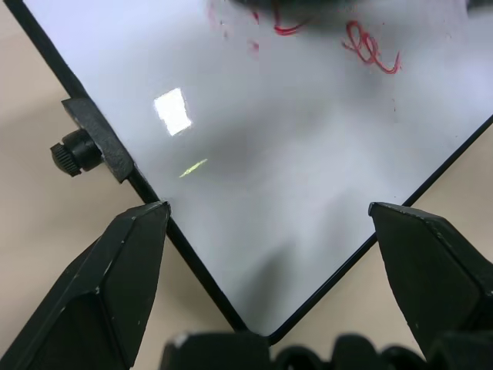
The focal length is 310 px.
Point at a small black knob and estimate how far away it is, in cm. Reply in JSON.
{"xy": [78, 153], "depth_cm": 9.5}
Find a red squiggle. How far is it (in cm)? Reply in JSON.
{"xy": [367, 40], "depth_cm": 16.0}
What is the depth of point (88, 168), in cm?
9.9
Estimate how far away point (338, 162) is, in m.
0.146
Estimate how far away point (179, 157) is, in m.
0.115
